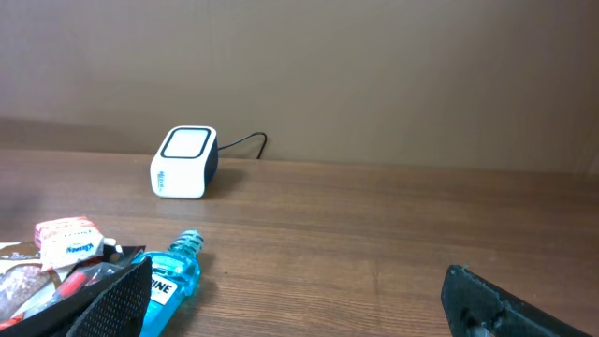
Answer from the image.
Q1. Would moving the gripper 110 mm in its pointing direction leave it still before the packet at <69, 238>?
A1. yes

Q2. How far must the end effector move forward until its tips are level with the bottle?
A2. Roughly 163 mm ahead of the tips.

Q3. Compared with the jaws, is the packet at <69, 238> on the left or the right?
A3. The packet at <69, 238>? left.

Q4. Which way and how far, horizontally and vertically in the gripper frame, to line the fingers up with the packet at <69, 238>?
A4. It's 245 mm left and 132 mm down.

